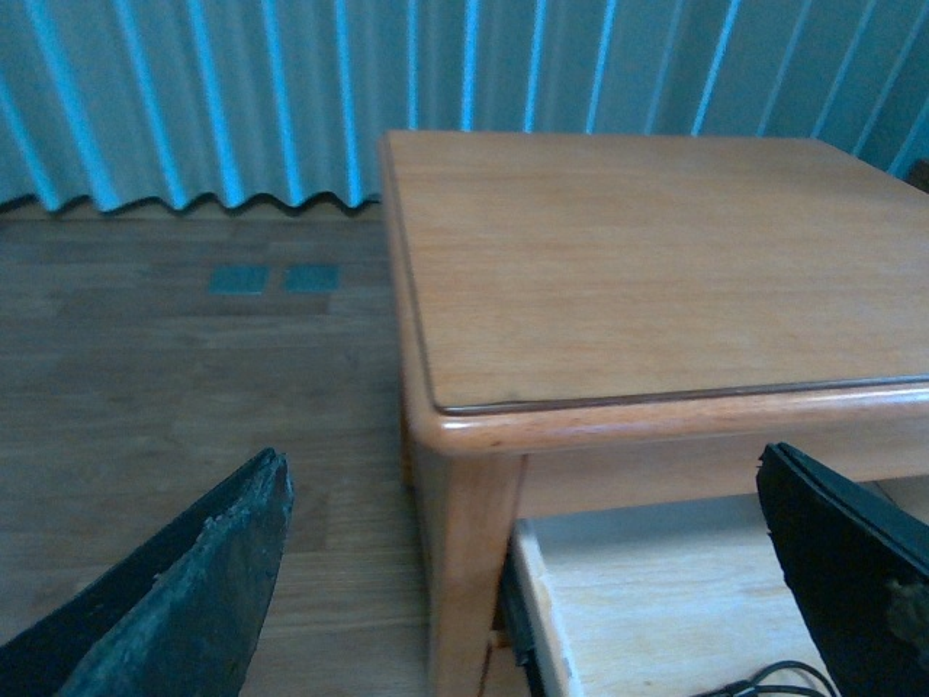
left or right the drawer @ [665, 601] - right
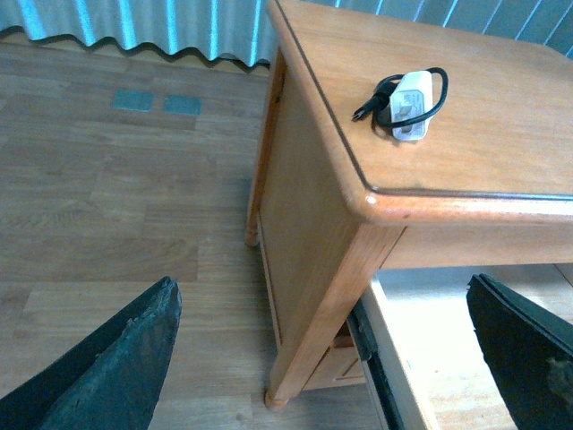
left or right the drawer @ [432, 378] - right
